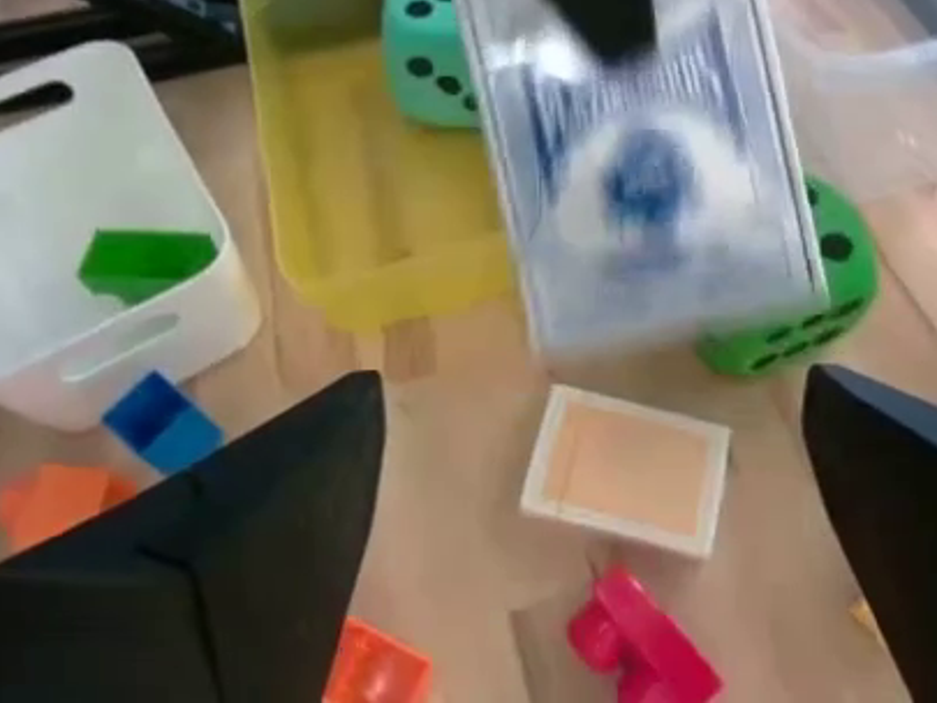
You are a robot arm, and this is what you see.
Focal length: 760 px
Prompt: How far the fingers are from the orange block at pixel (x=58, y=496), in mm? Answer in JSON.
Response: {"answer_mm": 342}

